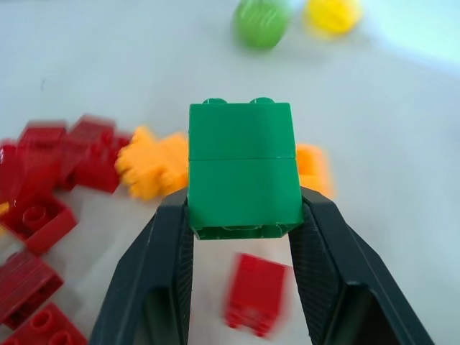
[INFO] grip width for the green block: 3.2 centimetres
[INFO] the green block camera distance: 8.3 centimetres
